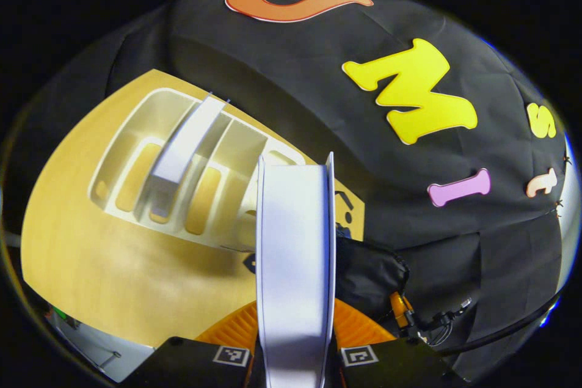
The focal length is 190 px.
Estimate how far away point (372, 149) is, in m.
0.54
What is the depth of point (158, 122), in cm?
25.7
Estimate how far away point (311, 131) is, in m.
0.53
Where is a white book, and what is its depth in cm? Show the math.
Pixel: (294, 264)
Edge pixels: (256, 276), (334, 276)
Size in the image = 334 - 256 = 78 px
True size ≈ 4.4 cm
Distance = focal length × true size / size in the image = 190 × 4.4 / 78 = 10.7 cm
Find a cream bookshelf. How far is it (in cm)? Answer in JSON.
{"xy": [222, 202], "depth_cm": 43.7}
